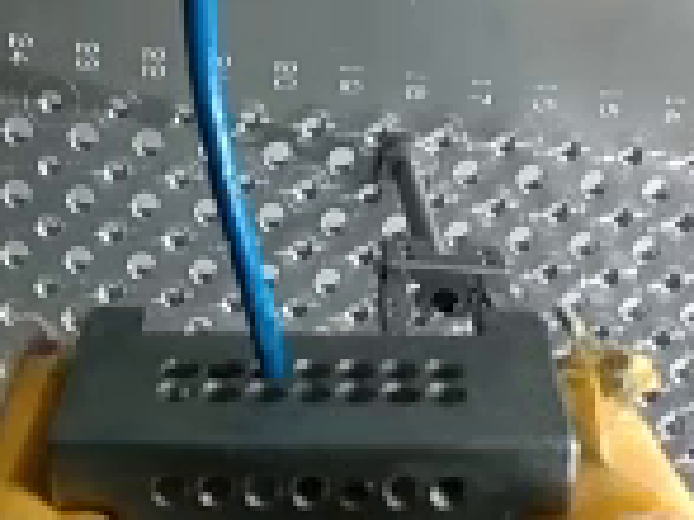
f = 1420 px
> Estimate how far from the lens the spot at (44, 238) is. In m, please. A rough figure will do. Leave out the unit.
0.47
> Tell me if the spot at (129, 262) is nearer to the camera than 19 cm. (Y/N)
N.
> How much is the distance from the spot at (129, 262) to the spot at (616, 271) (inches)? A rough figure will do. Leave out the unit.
6
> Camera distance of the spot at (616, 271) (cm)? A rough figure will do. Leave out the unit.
48
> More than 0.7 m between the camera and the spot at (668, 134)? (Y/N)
N.
